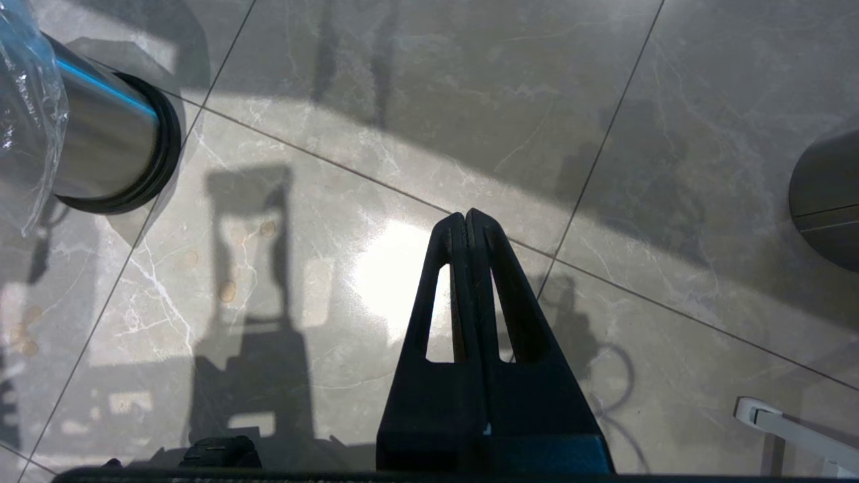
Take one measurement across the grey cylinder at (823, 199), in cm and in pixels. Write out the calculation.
Real span ≈ 16.5 cm
Opposite edges: (823, 138), (823, 255)
Span in pixels = 255 − 138 = 117 px
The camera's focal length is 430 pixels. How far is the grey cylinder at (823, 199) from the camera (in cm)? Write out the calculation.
Depth = focal length × real span ÷ span in pixels = 430 × 16.5 ÷ 117 = 60.6 cm
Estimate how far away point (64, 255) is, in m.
0.67
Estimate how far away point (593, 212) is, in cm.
62.8
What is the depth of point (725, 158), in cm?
62.4
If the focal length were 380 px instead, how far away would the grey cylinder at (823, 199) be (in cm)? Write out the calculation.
Depth = focal length × real span ÷ span in pixels = 380 × 16.5 ÷ 117 = 53.6 cm
